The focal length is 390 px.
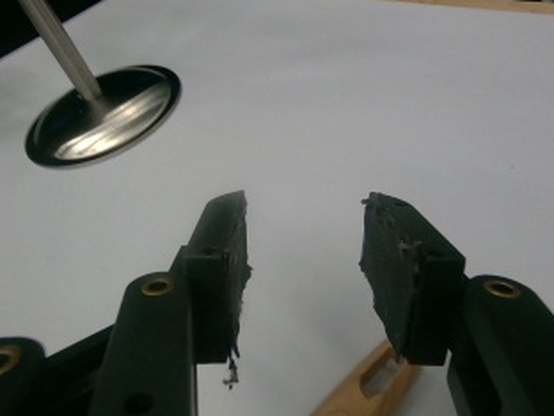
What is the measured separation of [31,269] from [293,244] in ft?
0.549

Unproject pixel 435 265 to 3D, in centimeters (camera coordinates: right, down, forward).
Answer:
(2.9, 1.1, 7.2)

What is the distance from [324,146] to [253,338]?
0.134m

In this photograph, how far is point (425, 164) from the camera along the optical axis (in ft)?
0.753

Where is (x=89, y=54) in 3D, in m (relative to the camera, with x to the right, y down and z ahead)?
(-0.217, -0.178, 0.439)

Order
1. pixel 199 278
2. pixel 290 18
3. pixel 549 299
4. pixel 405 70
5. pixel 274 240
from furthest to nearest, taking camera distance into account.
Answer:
pixel 290 18, pixel 405 70, pixel 274 240, pixel 549 299, pixel 199 278

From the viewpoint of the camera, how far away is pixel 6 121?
1.228ft

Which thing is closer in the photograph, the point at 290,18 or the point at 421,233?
the point at 421,233

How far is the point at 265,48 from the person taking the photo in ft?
1.185

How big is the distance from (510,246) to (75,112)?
13.42 inches

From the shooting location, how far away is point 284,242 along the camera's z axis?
0.213 meters

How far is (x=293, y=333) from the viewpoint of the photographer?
0.588 ft

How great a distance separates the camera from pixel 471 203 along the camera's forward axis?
0.675ft

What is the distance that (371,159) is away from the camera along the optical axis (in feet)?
0.791

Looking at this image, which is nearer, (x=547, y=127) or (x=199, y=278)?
(x=199, y=278)

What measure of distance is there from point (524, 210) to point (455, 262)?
0.510 feet

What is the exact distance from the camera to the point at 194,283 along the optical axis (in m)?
0.074

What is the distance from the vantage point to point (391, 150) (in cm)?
24.3

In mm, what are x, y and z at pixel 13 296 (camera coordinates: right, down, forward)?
(-159, 53, 227)

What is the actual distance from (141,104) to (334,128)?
0.170 metres

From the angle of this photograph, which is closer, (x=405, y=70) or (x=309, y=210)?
(x=309, y=210)

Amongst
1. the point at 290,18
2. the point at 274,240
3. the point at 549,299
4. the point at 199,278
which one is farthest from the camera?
the point at 290,18

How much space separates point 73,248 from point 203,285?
20.5 cm
